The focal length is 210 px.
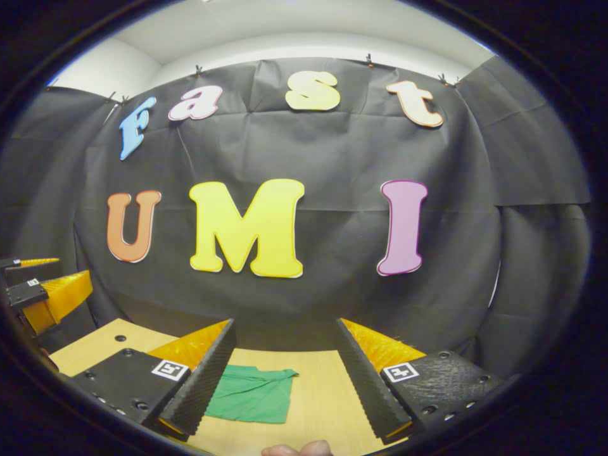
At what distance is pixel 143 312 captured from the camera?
0.534m

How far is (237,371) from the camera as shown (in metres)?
0.451

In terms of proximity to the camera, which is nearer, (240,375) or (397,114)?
(240,375)

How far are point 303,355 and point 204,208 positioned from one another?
2.159 feet

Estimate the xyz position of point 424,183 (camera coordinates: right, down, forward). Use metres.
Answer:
(0.378, -0.157, 0.537)

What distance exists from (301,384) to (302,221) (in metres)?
0.555

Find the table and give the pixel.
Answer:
[318, 392]

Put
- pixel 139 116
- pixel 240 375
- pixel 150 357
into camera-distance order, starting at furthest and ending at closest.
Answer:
pixel 139 116, pixel 240 375, pixel 150 357

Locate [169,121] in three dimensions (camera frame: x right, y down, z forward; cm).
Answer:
(-51.1, -48.4, 55.0)

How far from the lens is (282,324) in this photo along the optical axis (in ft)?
1.833

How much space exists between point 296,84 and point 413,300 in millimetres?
956

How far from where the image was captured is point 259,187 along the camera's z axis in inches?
21.81

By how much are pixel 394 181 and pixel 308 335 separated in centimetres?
61.1

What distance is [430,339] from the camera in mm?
532

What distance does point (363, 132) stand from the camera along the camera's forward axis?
1.857 ft

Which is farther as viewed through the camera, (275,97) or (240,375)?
(275,97)

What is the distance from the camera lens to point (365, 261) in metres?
0.545

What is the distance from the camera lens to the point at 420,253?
0.539 m
